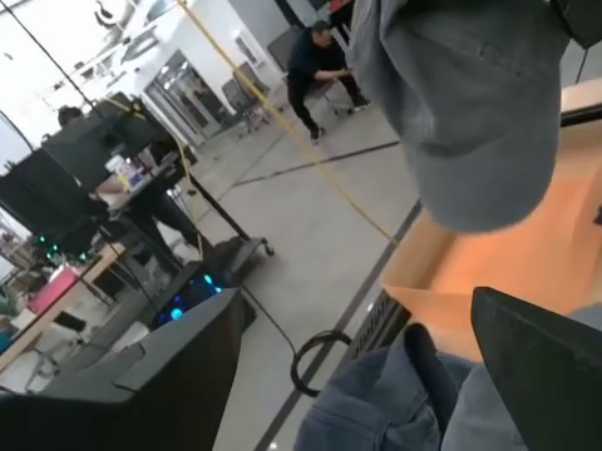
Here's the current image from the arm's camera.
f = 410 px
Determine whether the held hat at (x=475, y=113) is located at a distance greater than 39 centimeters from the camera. no
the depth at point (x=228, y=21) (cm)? 507.3
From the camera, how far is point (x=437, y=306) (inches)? 15.9
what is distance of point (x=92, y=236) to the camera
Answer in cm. 263.2
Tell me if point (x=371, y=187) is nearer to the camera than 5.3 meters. yes
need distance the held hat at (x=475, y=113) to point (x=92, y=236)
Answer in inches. 109.3
